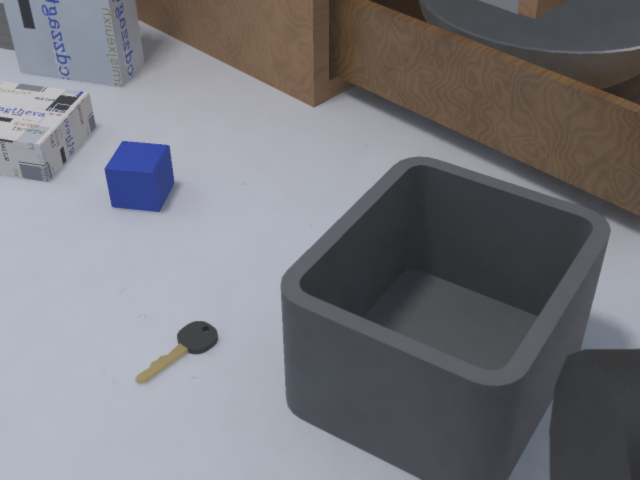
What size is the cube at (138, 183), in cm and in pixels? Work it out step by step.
Physical size ≈ 4.0 cm
Opposite edges: (136, 209), (142, 143)
Apparent size = √((142 − 136)² + (209 − 143)²) = 66 px
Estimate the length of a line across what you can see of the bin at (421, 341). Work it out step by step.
Physical size ≈ 14.7 cm
Opposite edges: (383, 460), (477, 172)
Apparent size = √((477 − 383)² + (460 − 172)²) = 303 px
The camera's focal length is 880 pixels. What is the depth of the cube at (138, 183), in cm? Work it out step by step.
Depth = focal length × physical size ÷ apparent size = 880 × 4.0 ÷ 66 = 53.3 cm
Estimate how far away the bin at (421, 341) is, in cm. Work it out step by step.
Depth = focal length × physical size ÷ apparent size = 880 × 14.7 ÷ 303 = 42.7 cm
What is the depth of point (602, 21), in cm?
65.8
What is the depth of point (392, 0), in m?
0.73
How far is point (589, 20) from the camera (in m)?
0.66
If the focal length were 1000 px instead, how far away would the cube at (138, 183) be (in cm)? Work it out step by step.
Depth = focal length × physical size ÷ apparent size = 1000 × 4.0 ÷ 66 = 60.6 cm
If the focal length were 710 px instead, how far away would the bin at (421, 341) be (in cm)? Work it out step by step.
Depth = focal length × physical size ÷ apparent size = 710 × 14.7 ÷ 303 = 34.4 cm
